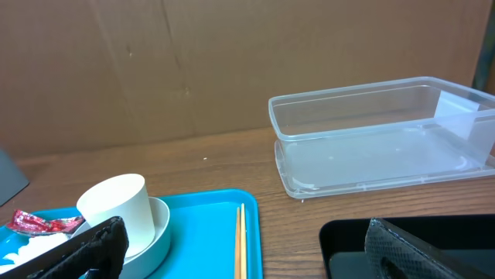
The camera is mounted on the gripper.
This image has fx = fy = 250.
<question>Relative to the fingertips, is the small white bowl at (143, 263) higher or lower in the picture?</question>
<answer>lower</answer>
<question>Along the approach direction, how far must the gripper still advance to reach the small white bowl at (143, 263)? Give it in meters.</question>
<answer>0.117 meters</answer>
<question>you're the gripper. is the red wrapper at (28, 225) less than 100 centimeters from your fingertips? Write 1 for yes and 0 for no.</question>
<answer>1</answer>
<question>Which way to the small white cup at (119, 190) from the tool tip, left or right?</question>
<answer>left</answer>
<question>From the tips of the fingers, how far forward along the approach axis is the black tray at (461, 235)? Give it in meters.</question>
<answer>0.121 meters</answer>
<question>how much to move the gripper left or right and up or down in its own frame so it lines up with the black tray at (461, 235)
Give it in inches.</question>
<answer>8.7 inches to the right, then 4.9 inches down</answer>
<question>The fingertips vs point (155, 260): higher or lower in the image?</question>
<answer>higher</answer>
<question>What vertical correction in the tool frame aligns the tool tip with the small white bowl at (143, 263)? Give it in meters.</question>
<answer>0.164 meters down</answer>
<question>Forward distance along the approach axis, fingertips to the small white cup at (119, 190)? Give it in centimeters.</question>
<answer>19.1 centimeters</answer>
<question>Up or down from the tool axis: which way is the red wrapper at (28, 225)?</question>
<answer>down</answer>
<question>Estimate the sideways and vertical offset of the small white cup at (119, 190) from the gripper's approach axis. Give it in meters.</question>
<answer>0.162 meters to the left, then 0.122 meters down</answer>
